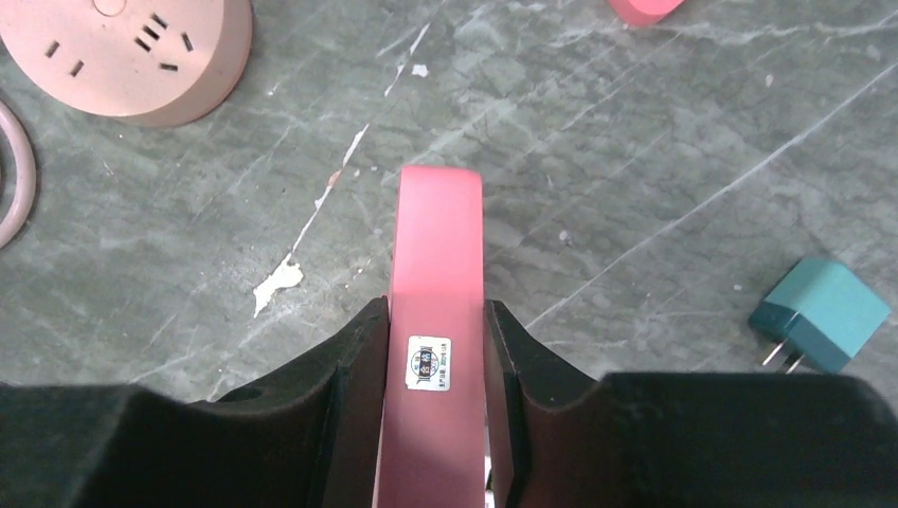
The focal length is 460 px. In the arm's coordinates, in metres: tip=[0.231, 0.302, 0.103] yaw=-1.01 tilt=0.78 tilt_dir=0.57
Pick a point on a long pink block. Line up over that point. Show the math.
Long pink block: at (431, 436)
Spot straight below the gripper: (439, 309)
Offset right in the image: about -0.001 m
Offset up in the image: about -0.029 m
Image right, in the arm's axes = (cos(yaw), sin(yaw)) = (cos(-1.01), sin(-1.01)) = (0.532, -0.847)
Image up, in the arm's axes = (-sin(yaw), cos(yaw)) = (0.847, 0.532)
Move = offset right * image right + offset up * image up = -0.001 * (0.532, -0.847) + (-0.029) * (0.847, 0.532) = (-0.025, -0.015) m
Goal = tip + move = (0.231, 0.302) + (-0.025, -0.015) = (0.206, 0.287) m
Distance to move = sqrt((-0.025)^2 + (-0.015)^2) = 0.029 m
Lined up before moving (within 0.02 m)? 0.029 >= 0.02, so no
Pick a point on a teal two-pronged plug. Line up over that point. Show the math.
Teal two-pronged plug: at (821, 312)
Spot straight below the gripper: (439, 309)
Offset right in the image: about 0.180 m
Offset up in the image: about -0.018 m
Image right, in the arm's axes = (cos(yaw), sin(yaw)) = (cos(-1.01), sin(-1.01)) = (0.532, -0.847)
Image up, in the arm's axes = (-sin(yaw), cos(yaw)) = (0.847, 0.532)
Move = offset right * image right + offset up * image up = 0.180 * (0.532, -0.847) + (-0.018) * (0.847, 0.532) = (0.081, -0.162) m
Goal = tip + move = (0.231, 0.302) + (0.081, -0.162) = (0.312, 0.140) m
Distance to move = sqrt(0.081^2 + (-0.162)^2) = 0.181 m
Lined up before moving (within 0.02 m)? 0.181 >= 0.02, so no
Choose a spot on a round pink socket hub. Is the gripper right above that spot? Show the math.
Round pink socket hub: at (139, 60)
Spot straight below the gripper: (439, 309)
Offset right in the image: about -0.136 m
Offset up in the image: about 0.100 m
Image right, in the arm's axes = (cos(yaw), sin(yaw)) = (cos(-1.01), sin(-1.01)) = (0.532, -0.847)
Image up, in the arm's axes = (-sin(yaw), cos(yaw)) = (0.847, 0.532)
Move = offset right * image right + offset up * image up = -0.136 * (0.532, -0.847) + 0.100 * (0.847, 0.532) = (0.012, 0.168) m
Goal = tip + move = (0.231, 0.302) + (0.012, 0.168) = (0.243, 0.470) m
Distance to move = sqrt(0.012^2 + 0.168^2) = 0.168 m
Lined up (within 0.02 m)? 0.168 >= 0.02, so no
